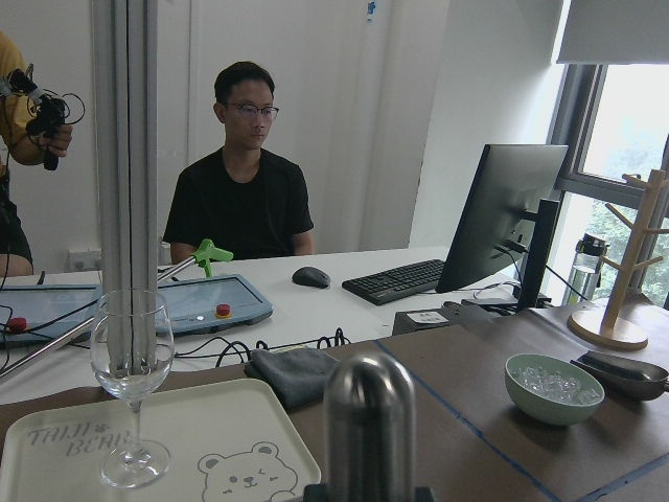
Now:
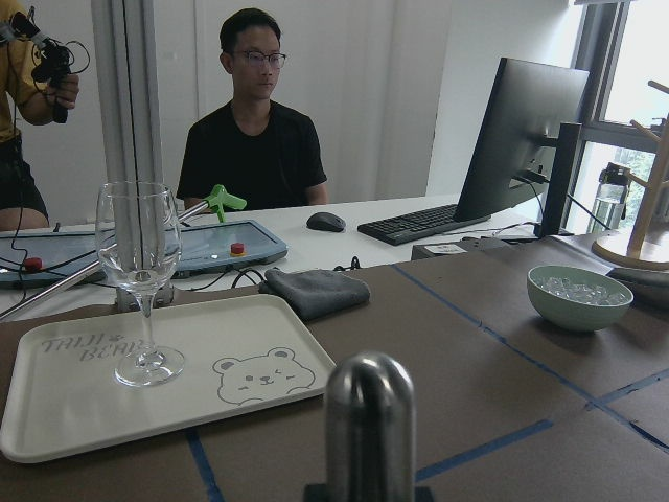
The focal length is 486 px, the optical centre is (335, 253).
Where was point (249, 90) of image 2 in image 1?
[240, 140]
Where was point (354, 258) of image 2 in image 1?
[338, 329]
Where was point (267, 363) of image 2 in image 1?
[251, 461]
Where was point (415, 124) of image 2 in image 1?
[401, 171]
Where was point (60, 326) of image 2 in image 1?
[46, 415]
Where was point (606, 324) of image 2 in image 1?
[579, 421]
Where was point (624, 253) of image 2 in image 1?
[598, 331]
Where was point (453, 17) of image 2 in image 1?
[440, 72]
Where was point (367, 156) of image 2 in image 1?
[353, 197]
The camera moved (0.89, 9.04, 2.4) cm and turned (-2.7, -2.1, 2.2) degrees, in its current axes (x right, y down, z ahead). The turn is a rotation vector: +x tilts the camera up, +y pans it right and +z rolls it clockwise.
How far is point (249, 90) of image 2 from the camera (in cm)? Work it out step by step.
In image 1: (240, 140)
Lens distortion: small
Corrected for the turn = (240, 140) rotated by (2.7, 2.1, -2.2) degrees = (253, 120)
Shift in y = 120 - 90 = 30 px
Pixels from centre = 120 - 253 = -133 px
Depth = (focal length * move down - pixels from centre * move ahead) / shift = (486 * 9.04 - (-133) * 2.4) / 30 = (4393.44 - (-319.2)) / 30 = 4712.64 / 30 = 157.1 cm
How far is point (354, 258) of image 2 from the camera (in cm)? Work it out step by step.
In image 1: (338, 329)
Lens distortion: small
Corrected for the turn = (338, 329) rotated by (2.7, 2.1, -2.2) degrees = (358, 305)
Shift in y = 305 - 258 = 47 px
Pixels from centre = 305 - 253 = 52 px
Depth = (focal length * move down - pixels from centre * move ahead) / shift = (486 * 9.04 - 52 * 2.4) / 47 = (4393.44 - 124.8) / 47 = 4268.64 / 47 = 90.8 cm
